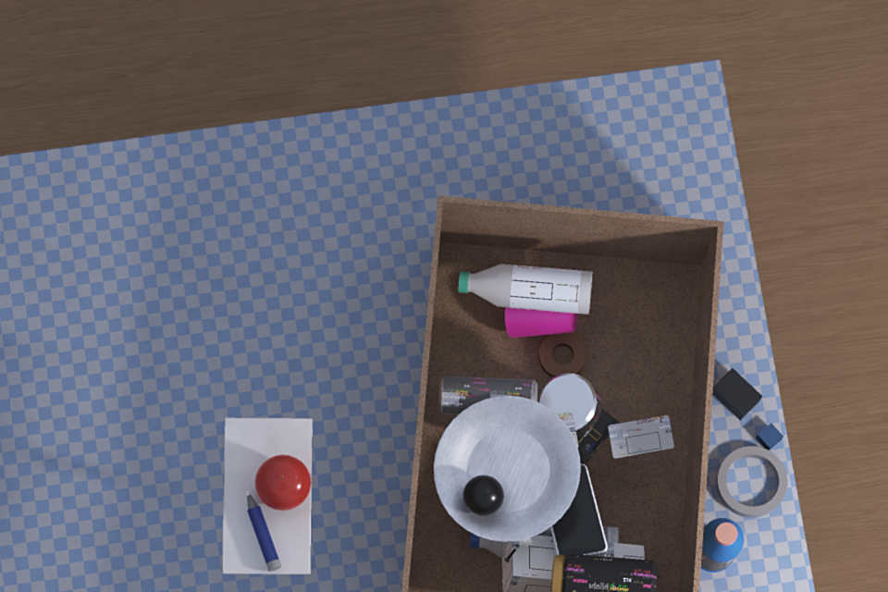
How wide is the ball where the fingers would close on it?
About 6 cm

Determine the physical width of the roll of tape near (759, 455).
About 10 cm

Along the viewing direction, how far away is the ball?
About 404 cm

